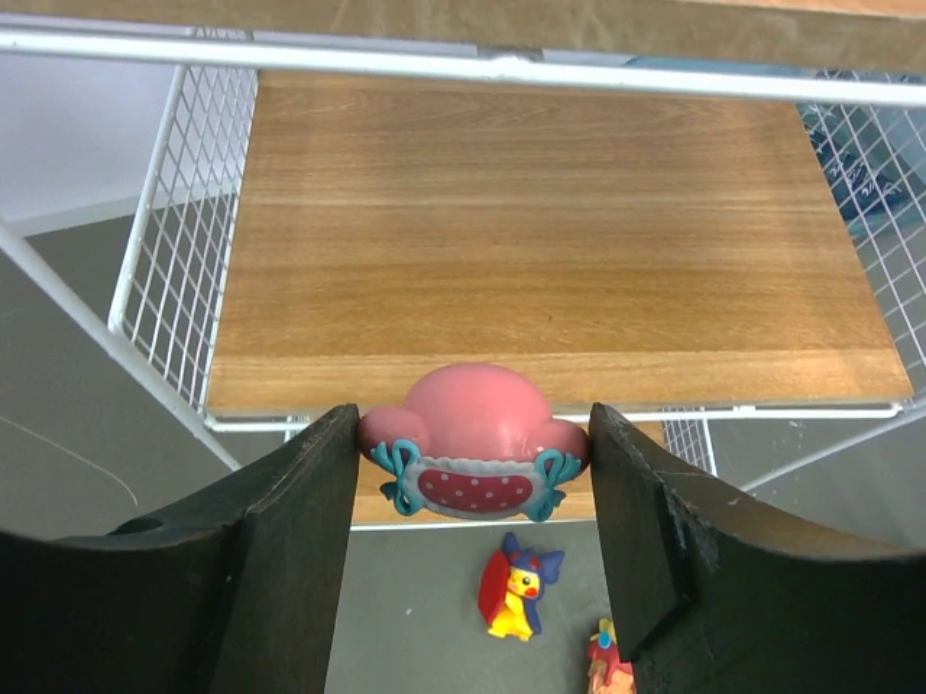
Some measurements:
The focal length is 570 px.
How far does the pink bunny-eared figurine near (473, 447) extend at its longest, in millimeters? 55 millimeters
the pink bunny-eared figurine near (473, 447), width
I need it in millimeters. 37 millimeters
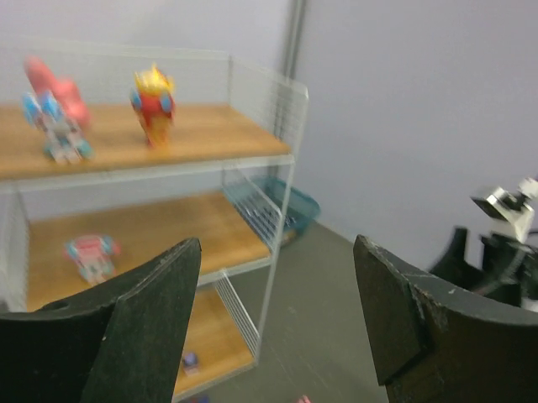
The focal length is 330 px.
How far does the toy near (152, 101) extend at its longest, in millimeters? 72 millimeters
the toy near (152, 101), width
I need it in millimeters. 38 millimeters
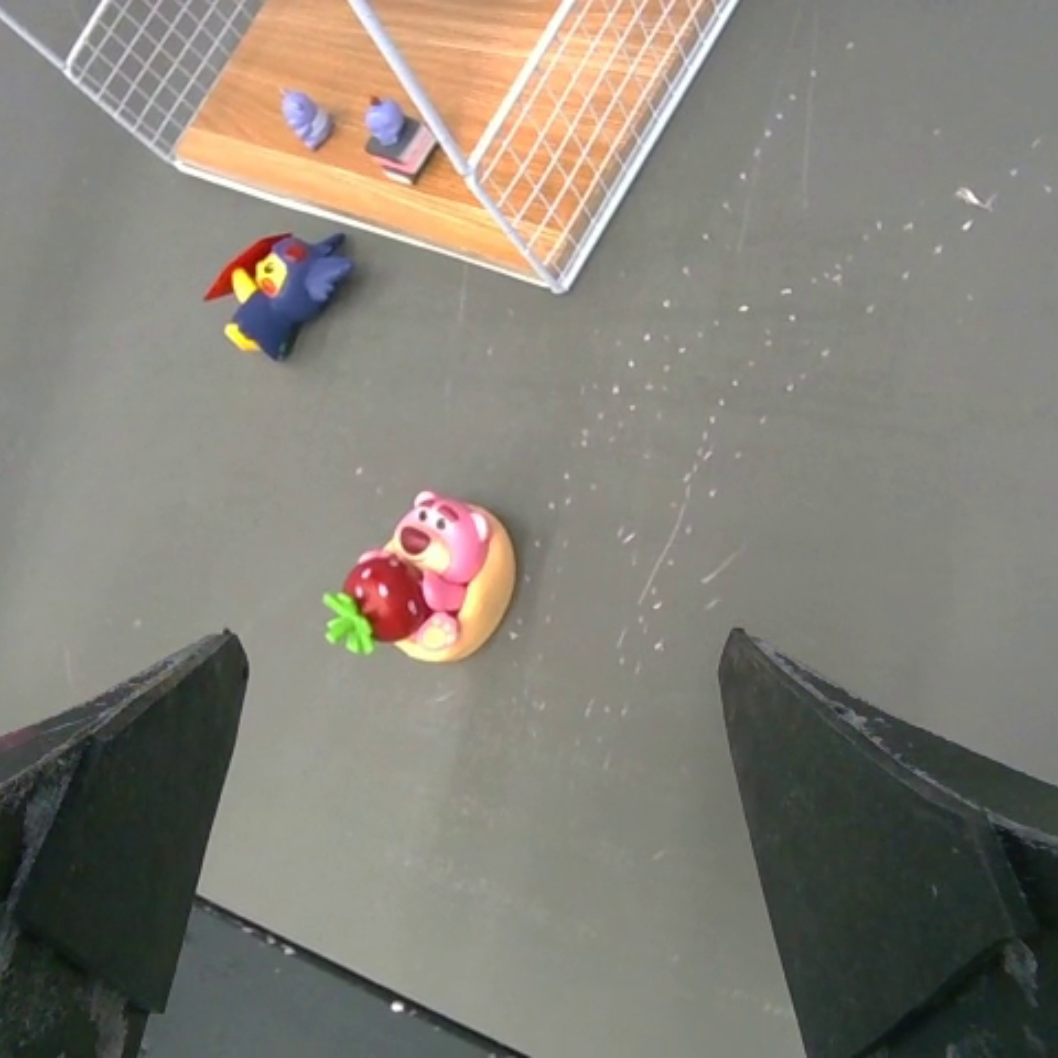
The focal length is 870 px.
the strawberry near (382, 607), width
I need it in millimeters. 34 millimeters
